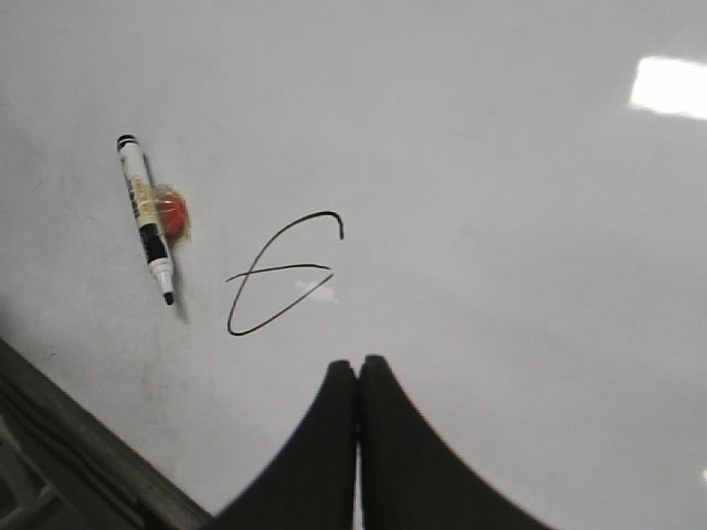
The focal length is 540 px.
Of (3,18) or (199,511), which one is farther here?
(3,18)

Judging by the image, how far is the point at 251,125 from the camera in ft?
1.20

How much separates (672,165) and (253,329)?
24.0 centimetres

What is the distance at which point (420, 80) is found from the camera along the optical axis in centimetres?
30.3

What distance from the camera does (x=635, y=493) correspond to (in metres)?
0.23

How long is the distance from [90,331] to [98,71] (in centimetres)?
22.5

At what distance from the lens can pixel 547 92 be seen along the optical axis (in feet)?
0.87

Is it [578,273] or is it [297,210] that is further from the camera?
[297,210]

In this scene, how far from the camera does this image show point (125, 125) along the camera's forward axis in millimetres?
439

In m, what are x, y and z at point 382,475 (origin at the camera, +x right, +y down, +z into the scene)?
(0.003, 0.030, 0.073)

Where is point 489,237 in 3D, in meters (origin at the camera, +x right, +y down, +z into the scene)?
(0.066, -0.008, 0.272)

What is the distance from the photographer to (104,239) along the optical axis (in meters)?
0.43

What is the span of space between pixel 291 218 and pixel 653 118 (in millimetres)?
200

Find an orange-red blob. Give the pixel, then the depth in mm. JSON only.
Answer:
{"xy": [175, 212], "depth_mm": 373}

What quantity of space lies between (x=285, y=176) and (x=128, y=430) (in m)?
0.20

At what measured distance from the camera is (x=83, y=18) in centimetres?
48.7

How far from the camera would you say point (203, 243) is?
0.37 meters

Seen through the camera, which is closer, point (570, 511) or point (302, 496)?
point (302, 496)
